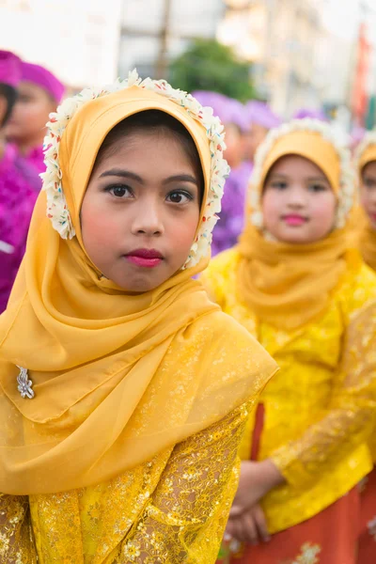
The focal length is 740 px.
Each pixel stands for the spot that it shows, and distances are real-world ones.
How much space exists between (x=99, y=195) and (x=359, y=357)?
135cm

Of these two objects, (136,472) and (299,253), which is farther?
(299,253)

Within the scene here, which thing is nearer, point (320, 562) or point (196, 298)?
point (196, 298)

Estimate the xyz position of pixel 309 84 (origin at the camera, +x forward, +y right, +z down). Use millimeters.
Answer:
(56250, 9298, -15114)

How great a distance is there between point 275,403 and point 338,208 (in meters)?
0.83

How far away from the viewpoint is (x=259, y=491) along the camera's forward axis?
2531mm

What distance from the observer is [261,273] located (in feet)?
9.46

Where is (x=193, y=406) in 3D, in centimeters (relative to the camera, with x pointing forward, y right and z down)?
(163, 1, 28)

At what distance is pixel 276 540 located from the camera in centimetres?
257

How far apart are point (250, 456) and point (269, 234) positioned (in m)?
0.88

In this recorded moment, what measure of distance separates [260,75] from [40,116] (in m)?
36.6

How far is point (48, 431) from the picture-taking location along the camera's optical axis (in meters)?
1.66

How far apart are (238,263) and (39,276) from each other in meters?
1.43

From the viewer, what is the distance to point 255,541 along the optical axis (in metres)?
2.58

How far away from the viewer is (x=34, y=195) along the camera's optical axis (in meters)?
3.09

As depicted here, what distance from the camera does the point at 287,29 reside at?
163ft

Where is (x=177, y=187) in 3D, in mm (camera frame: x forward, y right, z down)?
(1604, -24, -206)

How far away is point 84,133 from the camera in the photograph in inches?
65.6

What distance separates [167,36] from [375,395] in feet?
38.1

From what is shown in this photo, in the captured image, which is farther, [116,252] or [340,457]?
[340,457]

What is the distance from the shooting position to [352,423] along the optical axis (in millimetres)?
2539
